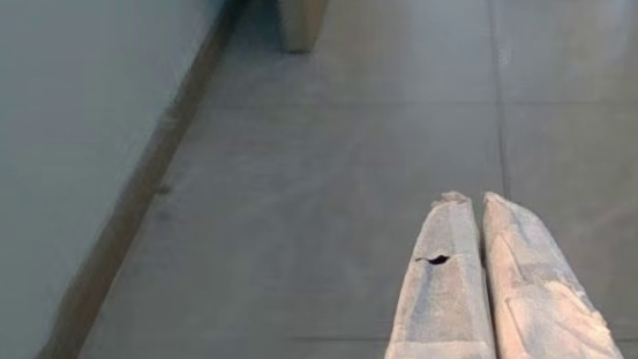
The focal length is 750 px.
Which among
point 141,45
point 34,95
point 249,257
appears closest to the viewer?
point 34,95

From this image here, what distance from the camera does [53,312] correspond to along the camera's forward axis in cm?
99.8

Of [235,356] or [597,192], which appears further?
[597,192]

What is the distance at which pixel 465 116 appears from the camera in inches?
56.24

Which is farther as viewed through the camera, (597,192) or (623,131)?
(623,131)

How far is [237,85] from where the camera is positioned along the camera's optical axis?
63.10 inches

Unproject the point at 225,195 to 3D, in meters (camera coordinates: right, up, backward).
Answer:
(-0.156, -0.031, -1.294)

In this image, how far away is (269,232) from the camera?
120.8 cm

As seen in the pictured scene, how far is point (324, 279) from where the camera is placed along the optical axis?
3.625 feet

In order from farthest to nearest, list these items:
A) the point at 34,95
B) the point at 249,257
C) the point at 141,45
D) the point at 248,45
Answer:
the point at 248,45 > the point at 141,45 > the point at 249,257 > the point at 34,95

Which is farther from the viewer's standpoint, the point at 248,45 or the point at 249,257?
the point at 248,45

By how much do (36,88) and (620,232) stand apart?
840mm

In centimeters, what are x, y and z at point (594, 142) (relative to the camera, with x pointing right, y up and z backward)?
(49.2, 6.6, -131.6)

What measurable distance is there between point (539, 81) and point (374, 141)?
38.4cm

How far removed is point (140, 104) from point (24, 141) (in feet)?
1.155

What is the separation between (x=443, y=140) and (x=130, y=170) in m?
0.540

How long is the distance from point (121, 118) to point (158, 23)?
239 millimetres

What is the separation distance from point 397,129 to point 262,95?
30.5 centimetres

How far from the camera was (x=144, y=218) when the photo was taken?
1.265m

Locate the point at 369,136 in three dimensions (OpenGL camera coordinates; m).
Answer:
(0.093, 0.075, -1.400)

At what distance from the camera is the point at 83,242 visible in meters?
1.085

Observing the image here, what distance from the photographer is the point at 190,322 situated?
3.484ft

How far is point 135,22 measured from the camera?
127.8 cm
